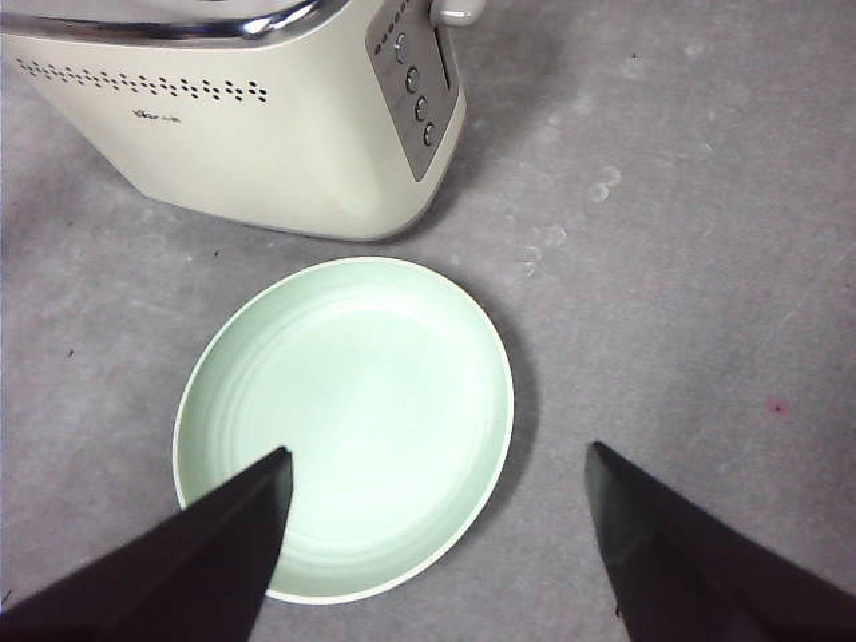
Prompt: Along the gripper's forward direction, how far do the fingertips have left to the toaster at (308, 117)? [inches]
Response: 8.4

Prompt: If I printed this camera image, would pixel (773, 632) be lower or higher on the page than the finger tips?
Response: lower

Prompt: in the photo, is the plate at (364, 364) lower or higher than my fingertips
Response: higher

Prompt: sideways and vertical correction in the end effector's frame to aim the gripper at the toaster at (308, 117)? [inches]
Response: left: 2.6; up: 2.2

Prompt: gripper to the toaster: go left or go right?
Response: left

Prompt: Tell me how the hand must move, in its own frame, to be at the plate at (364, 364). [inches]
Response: left: 1.8; down: 3.6; forward: 9.3

